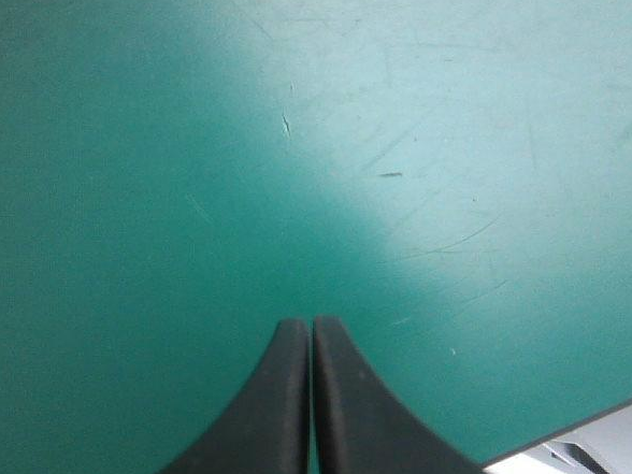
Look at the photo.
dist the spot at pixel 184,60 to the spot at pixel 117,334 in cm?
12.4
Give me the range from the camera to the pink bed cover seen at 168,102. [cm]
Not in view
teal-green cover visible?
Yes
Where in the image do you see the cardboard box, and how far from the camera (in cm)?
Not in the image
